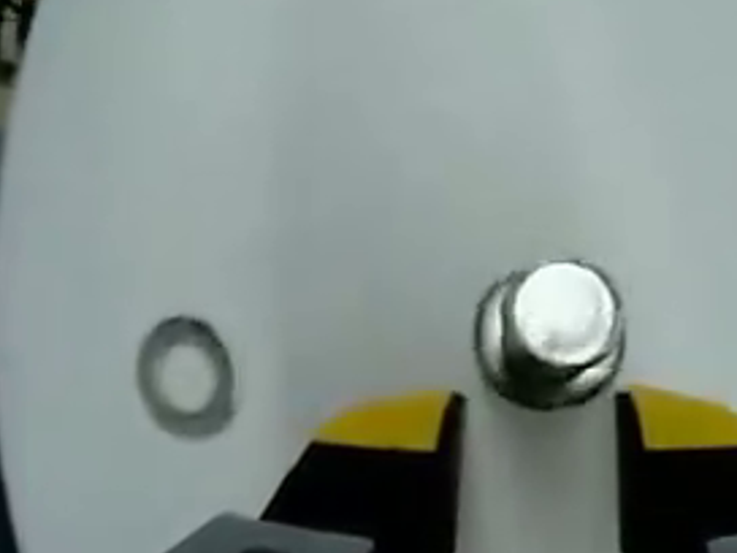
I'd like to know how much farther pixel x=28, y=90 is than pixel x=415, y=93 from where the camera is. Use mm. 46 mm
How far does pixel x=421, y=115 lie from the point of view of this shot? Use mm. 161 mm
What's the distance from my viewpoint to pixel x=383, y=9? Use mm. 172 mm
